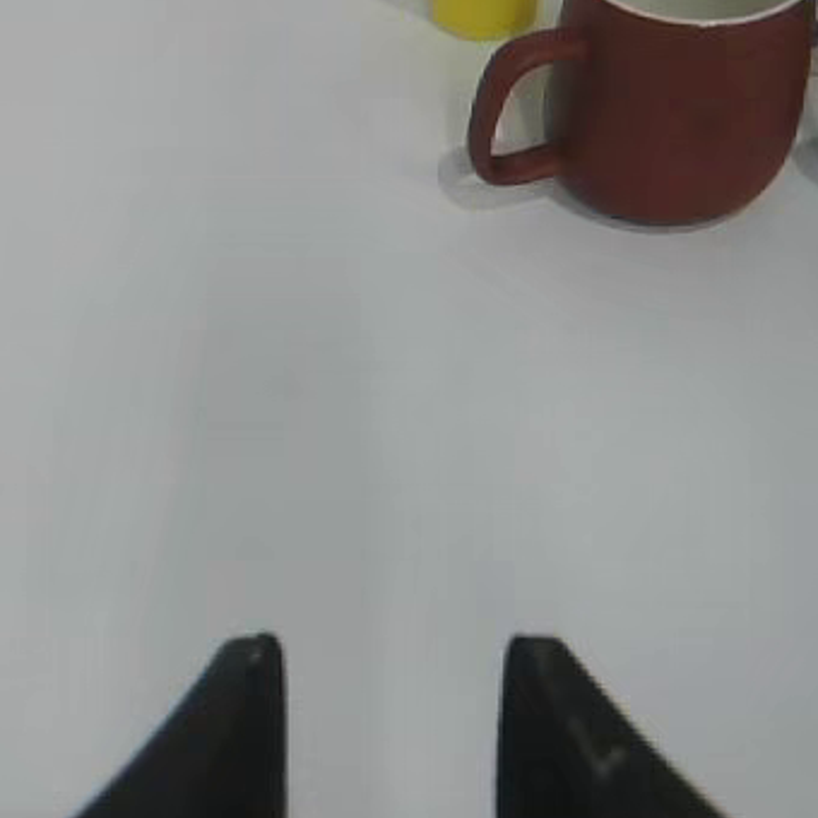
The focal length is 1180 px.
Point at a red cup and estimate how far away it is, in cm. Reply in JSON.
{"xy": [674, 66], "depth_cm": 37.4}
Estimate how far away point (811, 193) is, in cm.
43.6
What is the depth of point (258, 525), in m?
0.346
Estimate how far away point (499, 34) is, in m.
0.514
